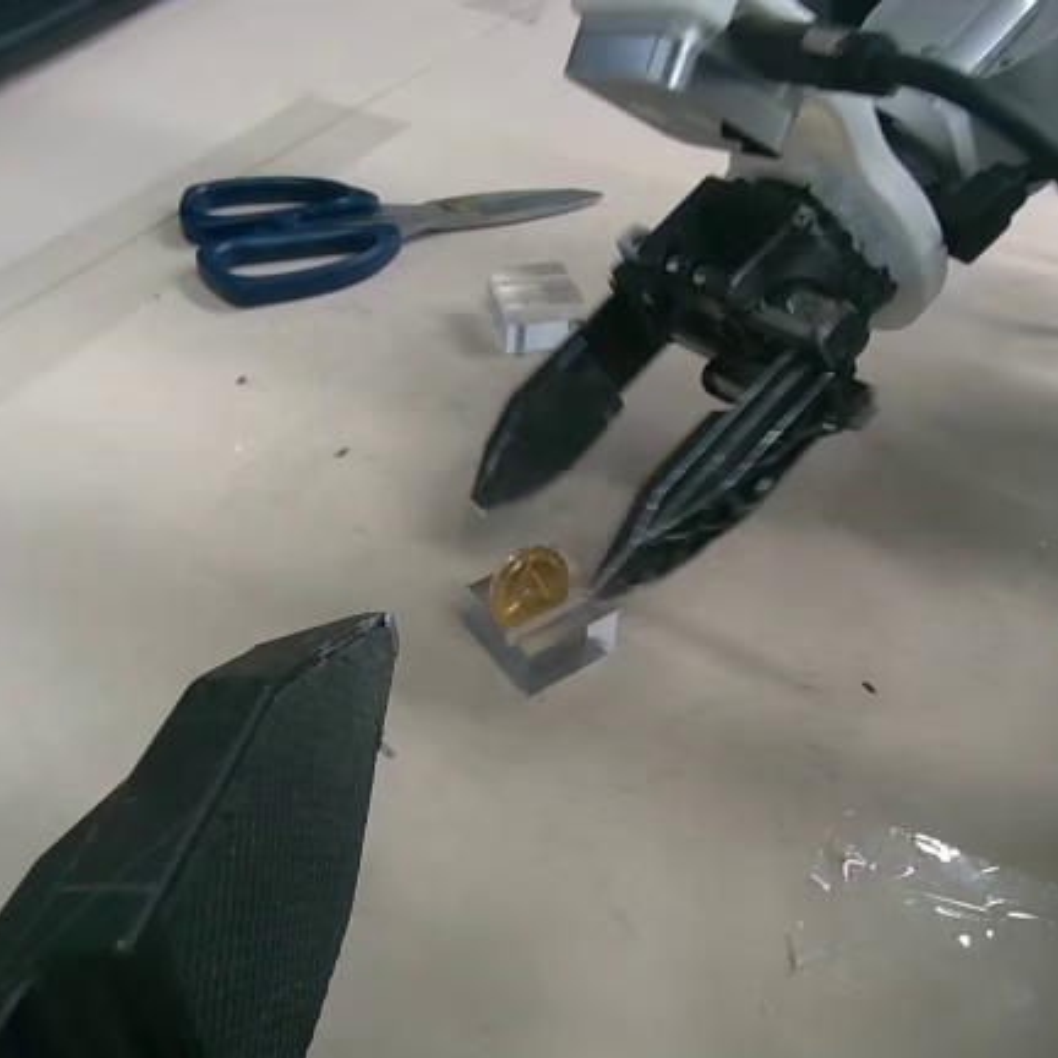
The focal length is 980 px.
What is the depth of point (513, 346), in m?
0.349
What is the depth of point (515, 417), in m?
0.265
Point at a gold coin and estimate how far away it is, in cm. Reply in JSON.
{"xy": [530, 586], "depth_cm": 25.4}
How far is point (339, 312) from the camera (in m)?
0.356
